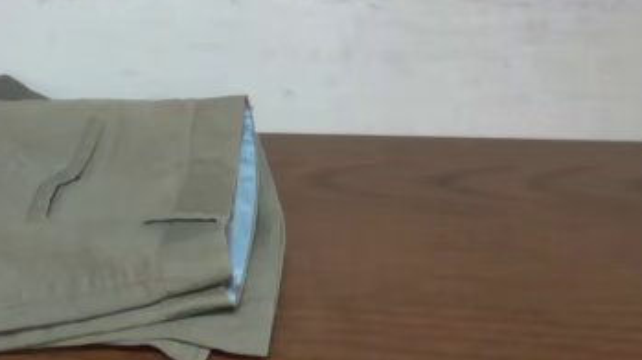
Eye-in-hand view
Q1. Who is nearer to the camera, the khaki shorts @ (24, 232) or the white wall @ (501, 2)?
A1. Of the khaki shorts @ (24, 232) and the white wall @ (501, 2), the camera is closer to the khaki shorts.

